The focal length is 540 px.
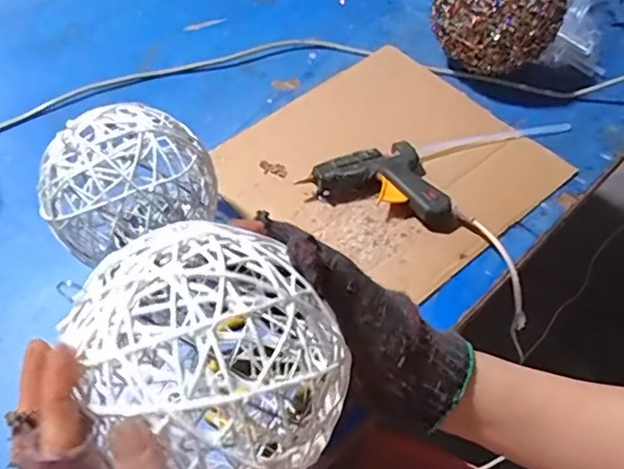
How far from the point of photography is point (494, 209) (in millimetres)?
596

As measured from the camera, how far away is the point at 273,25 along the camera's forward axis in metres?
0.788

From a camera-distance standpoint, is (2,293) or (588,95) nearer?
(2,293)

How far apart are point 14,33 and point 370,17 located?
0.516 meters

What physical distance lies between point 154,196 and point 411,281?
0.251 m

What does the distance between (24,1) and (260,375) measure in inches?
31.97

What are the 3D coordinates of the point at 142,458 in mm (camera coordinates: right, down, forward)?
(-69, 91, 219)

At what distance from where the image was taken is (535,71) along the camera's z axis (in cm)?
68.5

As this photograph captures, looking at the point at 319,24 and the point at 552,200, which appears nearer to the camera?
the point at 552,200

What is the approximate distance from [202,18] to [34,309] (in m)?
0.483

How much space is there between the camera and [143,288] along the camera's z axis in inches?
9.75

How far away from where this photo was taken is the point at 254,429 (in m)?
0.241

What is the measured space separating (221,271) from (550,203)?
0.441 m

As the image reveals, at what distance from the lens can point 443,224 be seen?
0.554m

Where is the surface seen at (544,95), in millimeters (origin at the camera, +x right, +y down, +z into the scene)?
(290, -173, 671)

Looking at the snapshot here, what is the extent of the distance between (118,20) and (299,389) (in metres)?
0.712

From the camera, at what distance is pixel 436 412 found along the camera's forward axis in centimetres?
31.5

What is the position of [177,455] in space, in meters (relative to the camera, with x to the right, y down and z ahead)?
(-0.058, 0.096, 0.233)

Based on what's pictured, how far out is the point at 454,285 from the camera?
20.49 inches

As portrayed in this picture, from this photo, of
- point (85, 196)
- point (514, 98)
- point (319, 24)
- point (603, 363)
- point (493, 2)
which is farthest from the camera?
point (603, 363)

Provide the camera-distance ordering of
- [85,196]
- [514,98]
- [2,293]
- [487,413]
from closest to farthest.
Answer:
[487,413] → [85,196] → [2,293] → [514,98]

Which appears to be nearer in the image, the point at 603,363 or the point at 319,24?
the point at 319,24

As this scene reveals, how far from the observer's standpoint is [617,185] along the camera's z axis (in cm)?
144.0
